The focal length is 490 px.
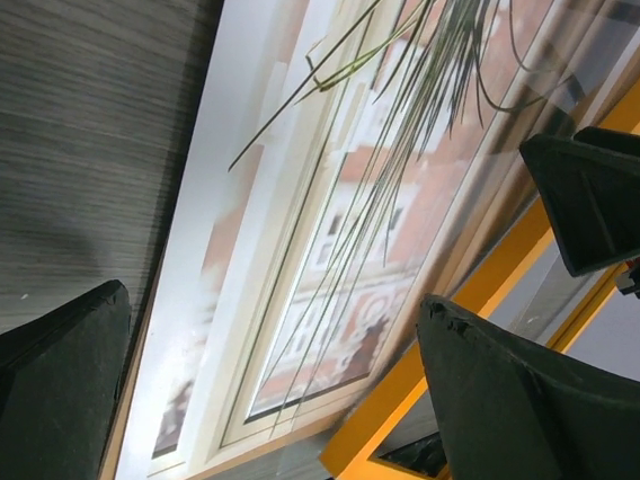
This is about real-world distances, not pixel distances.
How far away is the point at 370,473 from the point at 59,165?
33.1 cm

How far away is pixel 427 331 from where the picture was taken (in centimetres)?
14.0

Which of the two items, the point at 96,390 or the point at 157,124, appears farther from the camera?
the point at 157,124

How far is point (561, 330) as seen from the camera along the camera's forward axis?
0.642 meters

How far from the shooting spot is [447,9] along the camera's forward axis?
0.184 meters

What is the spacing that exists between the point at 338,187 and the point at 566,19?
14.8 centimetres

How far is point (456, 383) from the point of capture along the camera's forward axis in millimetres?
117

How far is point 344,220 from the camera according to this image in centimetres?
21.6

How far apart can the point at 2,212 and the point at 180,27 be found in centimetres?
6.7

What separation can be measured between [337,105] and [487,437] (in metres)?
0.117

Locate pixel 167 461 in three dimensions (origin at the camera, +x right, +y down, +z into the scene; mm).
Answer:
(-72, 105, 225)

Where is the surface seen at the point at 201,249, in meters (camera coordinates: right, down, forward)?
(-0.042, 0.003, 0.169)

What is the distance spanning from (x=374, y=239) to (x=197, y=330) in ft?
0.320

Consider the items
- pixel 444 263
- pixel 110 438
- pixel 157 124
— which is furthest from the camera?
pixel 444 263

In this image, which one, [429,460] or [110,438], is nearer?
[110,438]

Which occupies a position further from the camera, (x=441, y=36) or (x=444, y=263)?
(x=444, y=263)

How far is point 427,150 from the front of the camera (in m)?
0.229

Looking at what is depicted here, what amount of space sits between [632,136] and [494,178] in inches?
3.78

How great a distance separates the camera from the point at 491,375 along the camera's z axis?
3.86 inches

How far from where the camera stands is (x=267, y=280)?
0.202 metres

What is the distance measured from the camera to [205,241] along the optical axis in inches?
6.62

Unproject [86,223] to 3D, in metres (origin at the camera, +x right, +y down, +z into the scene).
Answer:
(-0.069, -0.005, 0.138)

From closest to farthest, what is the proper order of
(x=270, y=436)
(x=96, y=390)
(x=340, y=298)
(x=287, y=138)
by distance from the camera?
(x=96, y=390) → (x=287, y=138) → (x=340, y=298) → (x=270, y=436)
